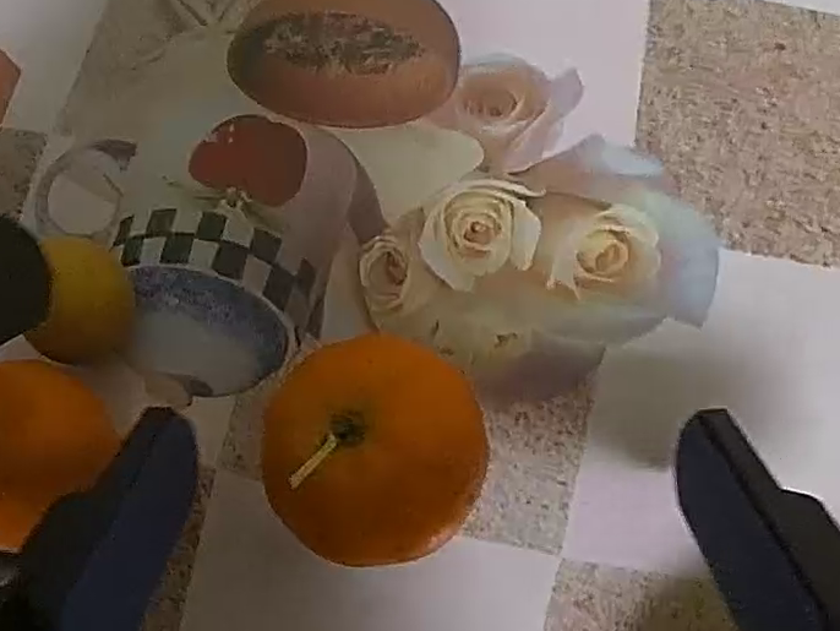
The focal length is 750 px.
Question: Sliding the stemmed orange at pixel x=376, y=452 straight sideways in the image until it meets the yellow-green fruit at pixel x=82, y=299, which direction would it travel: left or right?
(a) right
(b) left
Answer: (b)

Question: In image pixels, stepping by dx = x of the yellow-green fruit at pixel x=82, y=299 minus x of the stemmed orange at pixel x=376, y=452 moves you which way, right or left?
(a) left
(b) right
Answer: (a)

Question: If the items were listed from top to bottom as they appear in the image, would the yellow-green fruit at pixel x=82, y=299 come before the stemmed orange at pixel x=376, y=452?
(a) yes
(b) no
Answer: (a)

